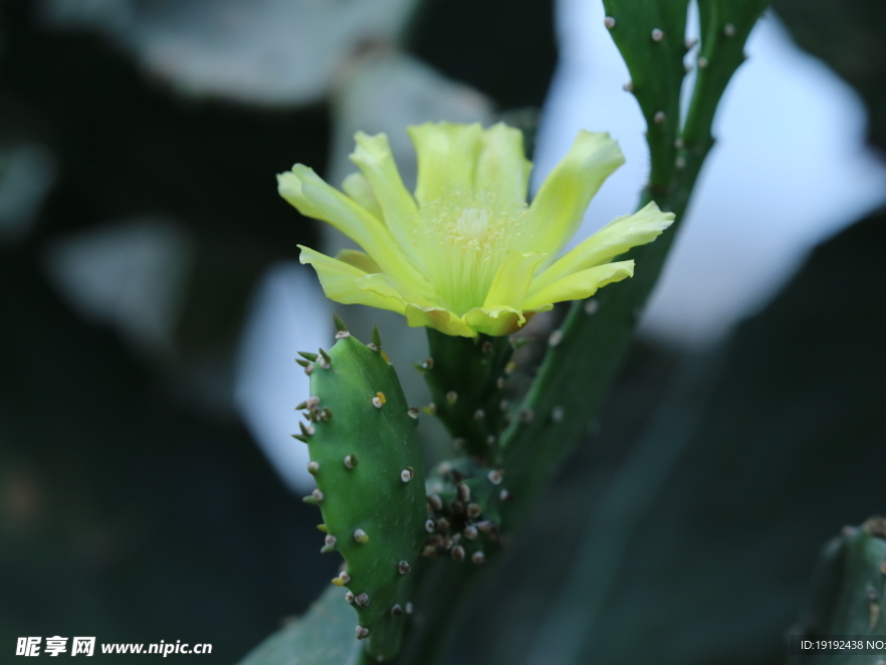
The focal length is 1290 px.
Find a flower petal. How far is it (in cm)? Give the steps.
Position in the image: (349, 223)
Opposite edges: (283, 173), (431, 287)
Size in pixels = √((431 − 283)² + (287 − 173)²) = 187 px
Real size ≈ 3.0 cm
Depth = focal length × real size / size in pixels = 1290 × 3.0 / 187 = 20.7 cm
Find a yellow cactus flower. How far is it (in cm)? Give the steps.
Position in the image: (467, 228)
Opposite edges: (279, 191), (665, 228)
Size in pixels = √((665 − 279)² + (228 − 191)²) = 388 px
Real size ≈ 6.6 cm
Depth = focal length × real size / size in pixels = 1290 × 6.6 / 388 = 21.9 cm
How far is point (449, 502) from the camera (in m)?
0.231
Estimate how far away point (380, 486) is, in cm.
20.2
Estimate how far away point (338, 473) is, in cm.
19.6
